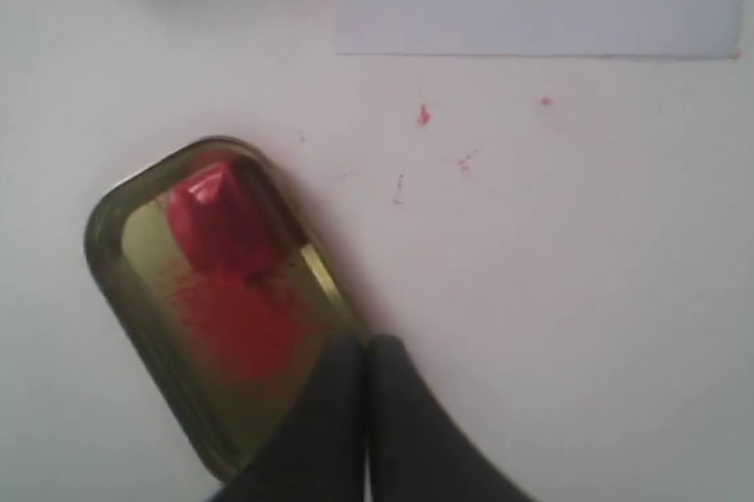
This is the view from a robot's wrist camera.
Robot, how far forward along the tool axis is the white paper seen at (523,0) from your fingertips? In centimetres, please.
Answer:
Close to 16 cm.
Is the white paper located on the left relative to the gripper in this image? (Y/N)
Answer:
N
Up or down in my own frame, to aim at the white paper?
Answer:
Should be up.
